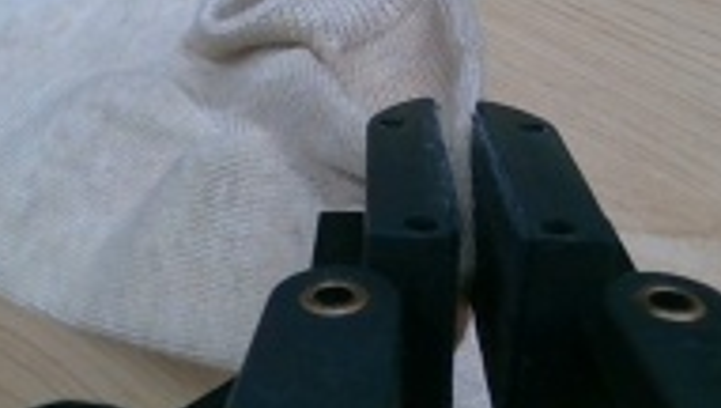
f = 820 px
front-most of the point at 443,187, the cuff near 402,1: The point at 443,187
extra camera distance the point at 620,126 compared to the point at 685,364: 128 mm
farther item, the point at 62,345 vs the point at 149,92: The point at 62,345
